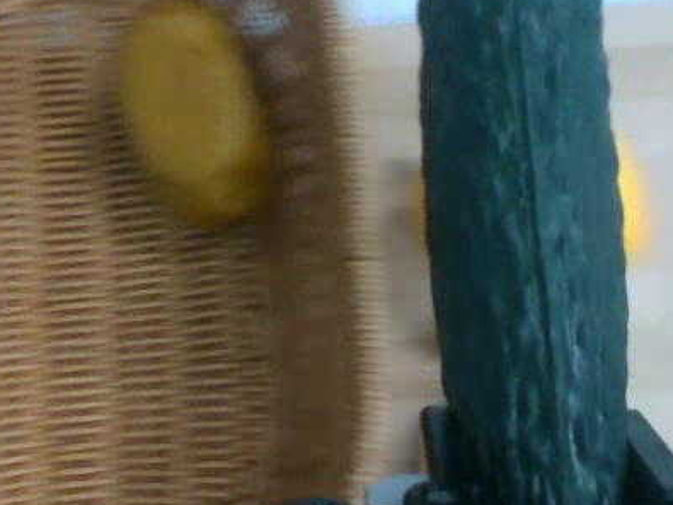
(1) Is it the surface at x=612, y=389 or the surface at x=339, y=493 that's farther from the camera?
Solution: the surface at x=339, y=493
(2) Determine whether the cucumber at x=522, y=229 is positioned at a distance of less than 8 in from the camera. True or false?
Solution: true
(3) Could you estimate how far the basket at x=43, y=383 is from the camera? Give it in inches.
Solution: 16.4 in
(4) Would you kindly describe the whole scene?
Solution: A long, dark green cucumber is held up close to the camera on the right, with parts of a black gripper at the bottom. On the left is a brown woven basket with a yellowish-brown, potato-like item in it. Behind the cucumber, something bright yellow is partly hidden on a pale surface, and much of the background is blurry.
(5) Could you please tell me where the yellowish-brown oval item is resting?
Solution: In the basket
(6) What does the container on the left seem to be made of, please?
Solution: Woven wicker or a similar material
